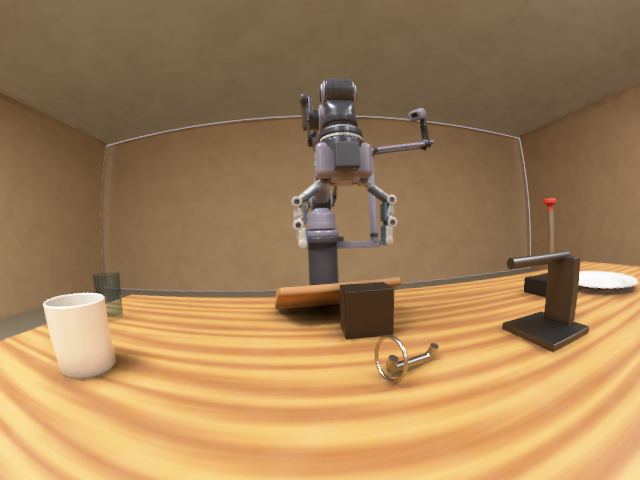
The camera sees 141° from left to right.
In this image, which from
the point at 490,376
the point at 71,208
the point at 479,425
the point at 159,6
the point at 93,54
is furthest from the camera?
the point at 71,208

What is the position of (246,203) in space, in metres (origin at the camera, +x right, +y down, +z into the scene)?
(-1.271, -0.631, 4.341)

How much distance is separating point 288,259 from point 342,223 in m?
1.110

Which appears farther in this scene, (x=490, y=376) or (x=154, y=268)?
(x=154, y=268)

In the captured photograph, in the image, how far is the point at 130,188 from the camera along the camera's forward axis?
419.3 cm

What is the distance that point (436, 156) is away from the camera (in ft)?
14.847

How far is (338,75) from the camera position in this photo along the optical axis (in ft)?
9.816

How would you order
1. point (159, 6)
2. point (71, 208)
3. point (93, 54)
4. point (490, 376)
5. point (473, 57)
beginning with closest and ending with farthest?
1. point (490, 376)
2. point (159, 6)
3. point (93, 54)
4. point (473, 57)
5. point (71, 208)

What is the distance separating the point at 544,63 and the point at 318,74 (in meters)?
3.121

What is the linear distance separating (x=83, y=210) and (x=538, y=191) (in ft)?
29.865

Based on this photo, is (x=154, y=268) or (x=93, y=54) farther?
(x=154, y=268)

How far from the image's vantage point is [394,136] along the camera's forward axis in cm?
447.3

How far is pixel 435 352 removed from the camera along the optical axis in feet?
0.936

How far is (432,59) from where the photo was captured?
8.089ft

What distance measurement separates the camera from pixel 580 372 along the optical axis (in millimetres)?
160

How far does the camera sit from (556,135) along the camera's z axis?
3.305 meters

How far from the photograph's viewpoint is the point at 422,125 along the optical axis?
1024 mm

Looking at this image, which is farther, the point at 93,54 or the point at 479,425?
the point at 93,54

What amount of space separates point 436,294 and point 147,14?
3049 millimetres

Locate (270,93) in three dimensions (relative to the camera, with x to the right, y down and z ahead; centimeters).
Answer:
(-73.3, -217.0, 338.1)

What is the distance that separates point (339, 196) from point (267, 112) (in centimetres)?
192.9

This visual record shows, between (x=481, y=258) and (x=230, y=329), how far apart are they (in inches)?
213.89

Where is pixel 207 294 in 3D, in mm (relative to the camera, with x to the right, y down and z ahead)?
(-1893, 917, 4028)
